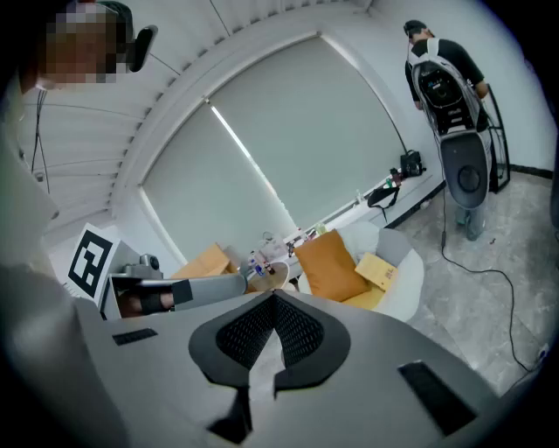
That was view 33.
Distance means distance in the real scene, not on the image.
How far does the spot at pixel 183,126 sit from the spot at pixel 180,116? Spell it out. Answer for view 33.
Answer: Fourteen centimetres.
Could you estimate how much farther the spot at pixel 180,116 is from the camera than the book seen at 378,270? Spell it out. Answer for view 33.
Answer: Fifty-four centimetres.
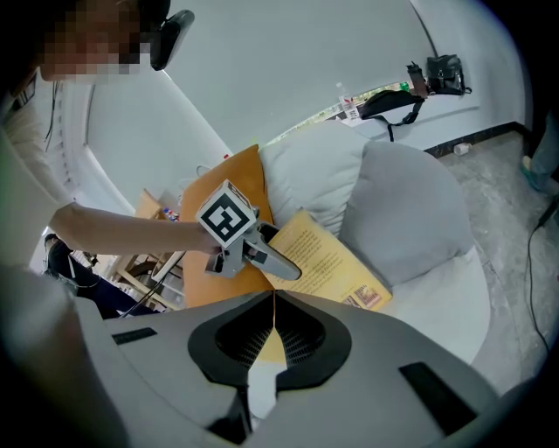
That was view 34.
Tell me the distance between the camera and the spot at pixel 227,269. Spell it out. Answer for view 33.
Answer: One hundred fifty-three centimetres.
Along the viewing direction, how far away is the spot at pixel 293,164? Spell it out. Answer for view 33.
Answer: One hundred thirty-nine centimetres.
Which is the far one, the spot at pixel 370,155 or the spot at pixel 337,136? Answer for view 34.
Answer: The spot at pixel 337,136.
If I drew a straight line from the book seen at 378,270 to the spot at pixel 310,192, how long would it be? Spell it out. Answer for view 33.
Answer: One hundred three centimetres.
